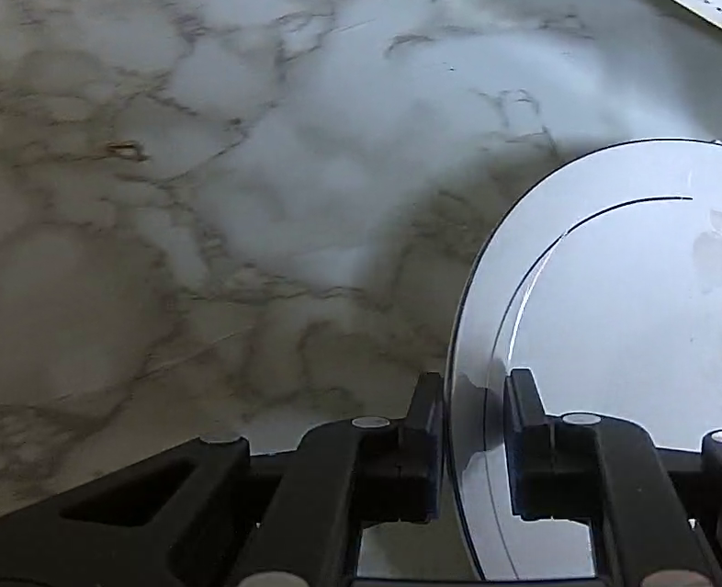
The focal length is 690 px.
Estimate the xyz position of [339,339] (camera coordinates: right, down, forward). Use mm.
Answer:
(-6, 13, 195)

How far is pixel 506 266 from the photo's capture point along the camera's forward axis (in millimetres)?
170

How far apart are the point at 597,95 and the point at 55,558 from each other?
0.250m

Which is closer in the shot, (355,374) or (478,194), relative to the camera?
(355,374)

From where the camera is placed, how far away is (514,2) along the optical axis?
0.258 m

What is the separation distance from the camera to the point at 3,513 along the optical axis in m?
0.160

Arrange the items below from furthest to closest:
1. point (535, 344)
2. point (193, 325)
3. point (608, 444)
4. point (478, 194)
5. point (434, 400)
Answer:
point (478, 194) > point (193, 325) > point (535, 344) > point (434, 400) > point (608, 444)

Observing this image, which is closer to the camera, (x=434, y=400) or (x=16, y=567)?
(x=16, y=567)

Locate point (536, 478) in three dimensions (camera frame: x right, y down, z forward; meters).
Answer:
(0.027, 0.030, 0.104)

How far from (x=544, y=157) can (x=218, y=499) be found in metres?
0.188

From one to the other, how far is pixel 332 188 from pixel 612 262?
0.090 metres

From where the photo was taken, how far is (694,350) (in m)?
0.186

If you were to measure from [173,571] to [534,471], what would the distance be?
0.196ft

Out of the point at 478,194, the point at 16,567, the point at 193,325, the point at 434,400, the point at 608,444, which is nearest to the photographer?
the point at 16,567

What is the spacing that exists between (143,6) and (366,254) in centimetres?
14.0

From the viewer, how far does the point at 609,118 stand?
0.249m

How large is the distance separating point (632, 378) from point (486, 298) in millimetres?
52

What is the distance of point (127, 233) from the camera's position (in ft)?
0.664

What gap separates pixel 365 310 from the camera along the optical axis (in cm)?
20.0

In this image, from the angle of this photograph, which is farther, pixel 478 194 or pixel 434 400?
pixel 478 194

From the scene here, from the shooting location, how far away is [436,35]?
0.258 metres

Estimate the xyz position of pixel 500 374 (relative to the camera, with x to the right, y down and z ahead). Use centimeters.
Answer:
(3.2, 1.9, 16.0)

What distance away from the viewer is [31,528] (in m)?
0.072
